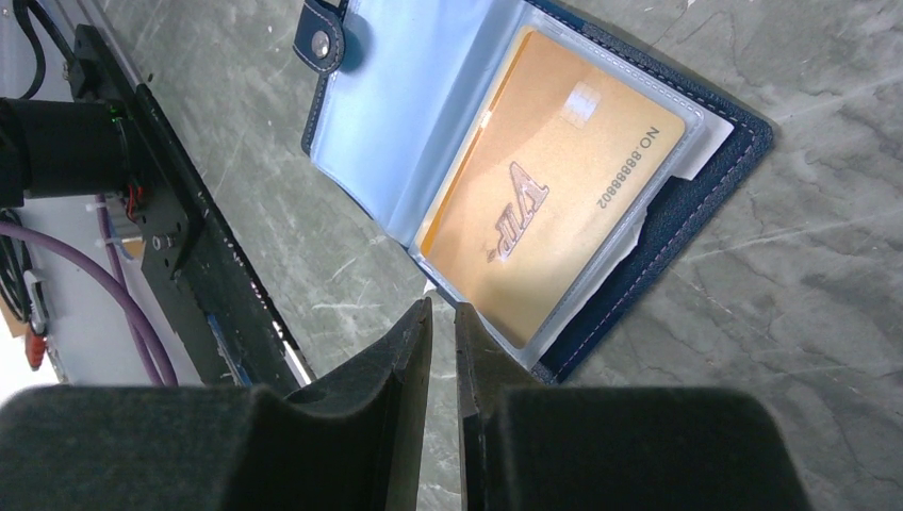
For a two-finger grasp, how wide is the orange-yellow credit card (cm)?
5.5 cm.
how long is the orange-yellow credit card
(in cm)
8.5 cm.
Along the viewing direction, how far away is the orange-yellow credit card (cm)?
13.2 cm.
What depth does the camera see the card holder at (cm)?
14.6 cm.
